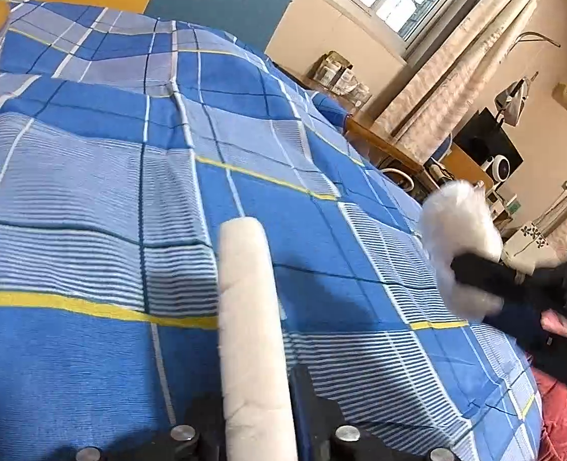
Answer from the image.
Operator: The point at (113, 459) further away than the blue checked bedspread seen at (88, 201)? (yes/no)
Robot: No
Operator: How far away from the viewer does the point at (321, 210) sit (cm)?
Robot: 30.7 centimetres
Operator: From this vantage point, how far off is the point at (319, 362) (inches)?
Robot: 6.2 inches
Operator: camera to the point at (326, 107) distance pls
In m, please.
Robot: 0.852 metres
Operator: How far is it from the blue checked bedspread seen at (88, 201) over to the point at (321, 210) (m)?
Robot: 0.213 metres
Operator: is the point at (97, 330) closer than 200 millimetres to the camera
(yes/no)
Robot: Yes
